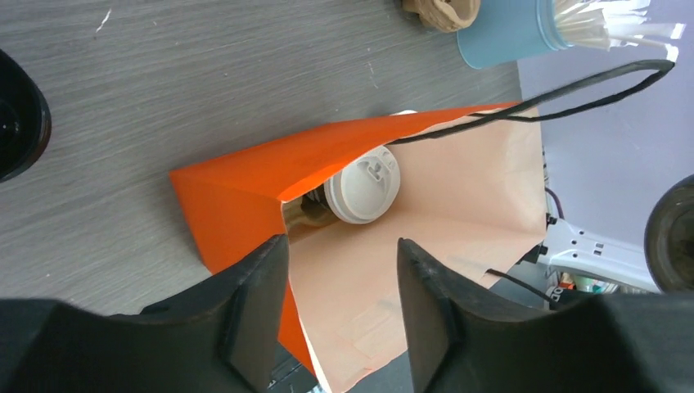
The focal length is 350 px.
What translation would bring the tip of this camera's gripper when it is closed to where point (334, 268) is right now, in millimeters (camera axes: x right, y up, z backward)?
(-9, -46, -174)

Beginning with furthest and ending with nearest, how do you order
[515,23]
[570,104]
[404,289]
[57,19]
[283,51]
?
1. [570,104]
2. [515,23]
3. [283,51]
4. [57,19]
5. [404,289]

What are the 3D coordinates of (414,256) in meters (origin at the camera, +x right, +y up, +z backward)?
(0.022, -0.019, -0.114)

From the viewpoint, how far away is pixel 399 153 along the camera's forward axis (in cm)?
36.6

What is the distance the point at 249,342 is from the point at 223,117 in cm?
34.5

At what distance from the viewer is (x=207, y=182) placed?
0.25 m

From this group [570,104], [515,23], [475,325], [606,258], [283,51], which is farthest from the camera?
[570,104]

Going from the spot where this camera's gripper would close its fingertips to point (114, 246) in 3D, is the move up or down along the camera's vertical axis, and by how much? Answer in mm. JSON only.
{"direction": "down", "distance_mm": 28}

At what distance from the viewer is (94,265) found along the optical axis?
0.33 meters

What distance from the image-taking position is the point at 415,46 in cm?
54.6

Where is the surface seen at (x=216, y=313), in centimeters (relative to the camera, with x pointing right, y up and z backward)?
(-2.5, -2.2, -6.8)

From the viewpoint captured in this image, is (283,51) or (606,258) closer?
(283,51)

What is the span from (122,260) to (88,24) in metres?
0.22

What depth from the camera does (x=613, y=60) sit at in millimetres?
613

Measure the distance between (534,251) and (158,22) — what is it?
0.54 metres

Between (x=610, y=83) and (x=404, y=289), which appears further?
(x=610, y=83)

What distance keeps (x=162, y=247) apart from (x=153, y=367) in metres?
0.35

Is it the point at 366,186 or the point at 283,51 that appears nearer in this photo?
the point at 366,186

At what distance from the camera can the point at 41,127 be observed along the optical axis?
0.693 ft

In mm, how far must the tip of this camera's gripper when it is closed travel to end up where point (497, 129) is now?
192

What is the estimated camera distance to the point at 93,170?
12.79 inches

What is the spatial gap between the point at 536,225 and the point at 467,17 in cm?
34.5

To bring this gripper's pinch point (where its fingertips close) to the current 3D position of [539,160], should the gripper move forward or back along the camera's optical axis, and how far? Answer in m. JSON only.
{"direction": "forward", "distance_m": 0.123}

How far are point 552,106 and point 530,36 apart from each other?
26.5 cm

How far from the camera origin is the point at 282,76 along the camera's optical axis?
425mm

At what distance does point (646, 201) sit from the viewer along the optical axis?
2.215 ft

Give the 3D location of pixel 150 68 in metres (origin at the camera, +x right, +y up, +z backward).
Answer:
(-0.193, 0.128, -0.345)
